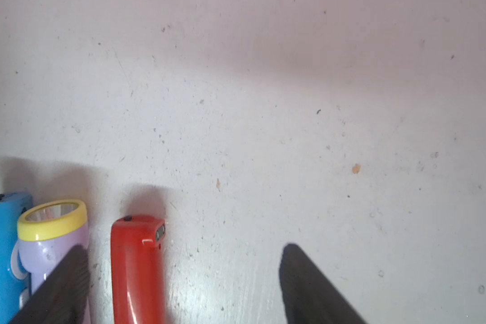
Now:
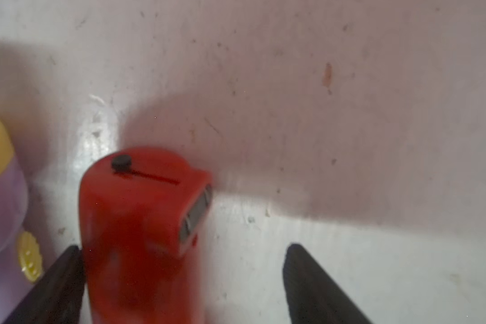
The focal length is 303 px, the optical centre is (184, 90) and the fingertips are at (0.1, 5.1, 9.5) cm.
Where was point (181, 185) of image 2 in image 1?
[155, 221]
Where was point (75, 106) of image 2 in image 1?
[113, 196]
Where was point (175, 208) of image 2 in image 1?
[152, 226]
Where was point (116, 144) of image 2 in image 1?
[128, 213]
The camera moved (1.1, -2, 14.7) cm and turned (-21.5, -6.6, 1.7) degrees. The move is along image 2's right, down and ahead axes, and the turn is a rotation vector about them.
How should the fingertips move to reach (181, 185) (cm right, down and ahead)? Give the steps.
In image 1: (155, 221)
Lens distortion: small, but non-square pixels can throw off triangulation
Estimated depth ≈ 8.7 cm
Right of the camera = (x - centre x) · depth / focal length = (181 - 184) · 8.7 / 303 = -0.1 cm
Down from the camera = (y - centre y) · depth / focal length = (185 - 90) · 8.7 / 303 = 2.7 cm
Offset = (right, down, depth) - fingertips = (-0.1, 2.7, 8.7) - (0.1, 5.1, 9.5) = (-0.2, -2.4, -0.8) cm
Between the fingers? no
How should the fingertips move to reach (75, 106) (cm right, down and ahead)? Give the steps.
In image 1: (113, 196)
Lens distortion: small
Corrected for the turn = (113, 196) rotated by (21.5, 6.6, -1.7) degrees = (154, 79)
Disparity in x = 154 - 75 = 79 px
Pixels from centre = 154 - 184 = -30 px
Depth = (focal length · move right - pixels from centre · move ahead) / disparity = (303 · 1.1 - (-30) · 14.7) / 79 = (333.3 - (-441)) / 79 = 774.3 / 79 = 9.8 cm
Right of the camera = (x - centre x) · depth / focal length = (75 - 184) · 9.8 / 303 = -3.5 cm
Down from the camera = (y - centre y) · depth / focal length = (106 - 90) · 9.8 / 303 = 0.5 cm
Offset = (right, down, depth) - fingertips = (-3.5, 0.5, 9.8) - (0.1, 5.1, 9.5) = (-3.6, -4.6, 0.3) cm
Between the fingers? no
